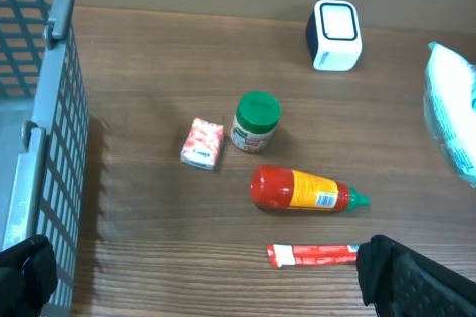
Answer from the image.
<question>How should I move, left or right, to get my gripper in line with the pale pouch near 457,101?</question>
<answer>Right, no doubt.</answer>
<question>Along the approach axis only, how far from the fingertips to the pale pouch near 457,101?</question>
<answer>17.7 centimeters forward.</answer>
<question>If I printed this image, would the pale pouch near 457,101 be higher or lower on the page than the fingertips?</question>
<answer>In the image, the pale pouch near 457,101 appears higher than the fingertips.</answer>
